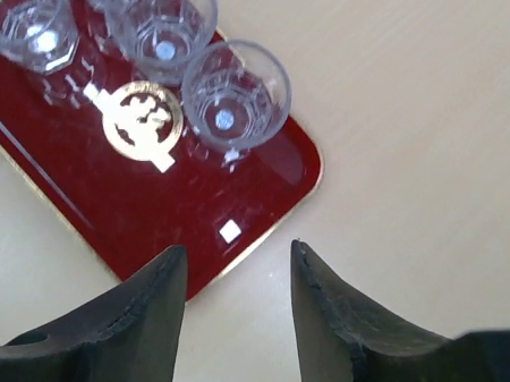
If only the gold emblem can be moved, which way, left or right, should it go in the camera image to line up with the gripper?
right

Is the claim 'the dark red tray at pixel (132, 210) is not on the left side of the photo' correct?
no

